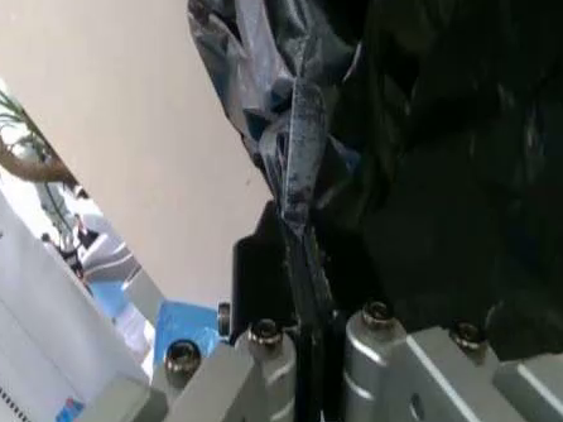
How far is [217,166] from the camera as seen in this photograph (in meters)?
0.49

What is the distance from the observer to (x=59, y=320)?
3.742ft

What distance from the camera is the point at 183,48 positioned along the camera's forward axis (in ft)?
1.41

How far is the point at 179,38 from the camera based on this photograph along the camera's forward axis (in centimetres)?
42.7

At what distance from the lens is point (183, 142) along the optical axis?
493mm

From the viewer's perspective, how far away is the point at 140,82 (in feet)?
1.57

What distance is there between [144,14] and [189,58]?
61 mm

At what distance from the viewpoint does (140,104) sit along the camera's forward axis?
1.620 ft

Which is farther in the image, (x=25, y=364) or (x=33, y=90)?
(x=25, y=364)

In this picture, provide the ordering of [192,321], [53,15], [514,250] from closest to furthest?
[514,250], [53,15], [192,321]

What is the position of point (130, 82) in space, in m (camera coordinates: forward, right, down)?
(0.483, -0.184, -0.117)

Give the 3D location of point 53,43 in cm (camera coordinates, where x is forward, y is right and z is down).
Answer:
(50.6, -29.7, -16.3)

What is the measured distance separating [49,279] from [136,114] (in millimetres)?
856

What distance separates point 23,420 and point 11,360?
12.3 centimetres

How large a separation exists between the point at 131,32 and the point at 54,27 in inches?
5.03

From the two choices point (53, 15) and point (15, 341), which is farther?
point (15, 341)

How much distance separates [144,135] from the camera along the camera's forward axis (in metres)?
0.52

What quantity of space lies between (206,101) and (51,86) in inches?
10.39

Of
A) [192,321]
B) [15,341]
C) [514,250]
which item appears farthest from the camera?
[15,341]

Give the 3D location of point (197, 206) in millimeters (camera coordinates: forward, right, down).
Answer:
(535, -113, -4)

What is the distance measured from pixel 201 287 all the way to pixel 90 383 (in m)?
0.77

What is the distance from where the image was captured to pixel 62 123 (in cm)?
57.6

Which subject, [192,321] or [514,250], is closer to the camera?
[514,250]
